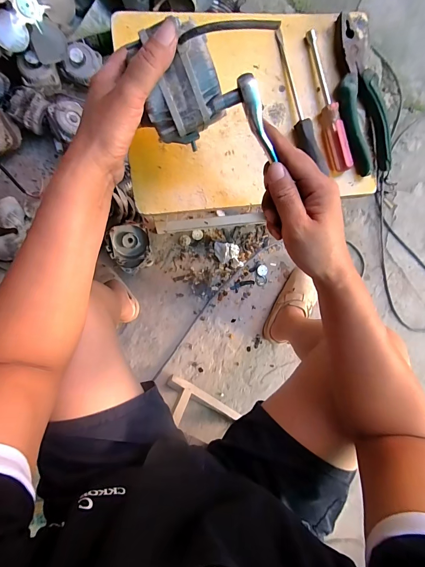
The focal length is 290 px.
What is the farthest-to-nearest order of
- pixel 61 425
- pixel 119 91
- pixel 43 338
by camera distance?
pixel 61 425 → pixel 43 338 → pixel 119 91

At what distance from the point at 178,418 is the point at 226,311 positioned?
0.30 metres

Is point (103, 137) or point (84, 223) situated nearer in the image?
point (103, 137)

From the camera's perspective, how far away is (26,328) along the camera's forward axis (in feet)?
0.86

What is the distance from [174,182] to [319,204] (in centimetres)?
19.3

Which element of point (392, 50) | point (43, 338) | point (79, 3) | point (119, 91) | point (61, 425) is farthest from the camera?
point (392, 50)

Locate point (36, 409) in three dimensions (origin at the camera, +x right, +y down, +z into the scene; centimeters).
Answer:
(-14.6, 10.4, 24.2)

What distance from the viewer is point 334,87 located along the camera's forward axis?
1.277 ft

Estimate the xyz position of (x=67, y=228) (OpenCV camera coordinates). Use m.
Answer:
(-0.129, -0.049, 0.261)

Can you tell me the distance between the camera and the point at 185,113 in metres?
0.26

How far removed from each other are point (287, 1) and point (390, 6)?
0.32 m

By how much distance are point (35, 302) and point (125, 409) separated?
0.695 ft

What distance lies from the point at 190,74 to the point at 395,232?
0.85 meters

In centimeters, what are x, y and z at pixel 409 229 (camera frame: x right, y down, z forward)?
(58.5, -15.9, 87.0)

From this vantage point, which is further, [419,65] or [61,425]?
[419,65]

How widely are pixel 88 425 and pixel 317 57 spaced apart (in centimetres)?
55.4

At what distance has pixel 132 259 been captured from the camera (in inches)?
27.06

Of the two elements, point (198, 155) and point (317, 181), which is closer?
point (317, 181)

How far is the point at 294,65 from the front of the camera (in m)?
0.39

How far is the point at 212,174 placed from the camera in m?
0.38

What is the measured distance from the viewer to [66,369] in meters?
0.32

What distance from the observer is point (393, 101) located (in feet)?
2.80

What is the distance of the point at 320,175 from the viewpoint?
0.828ft
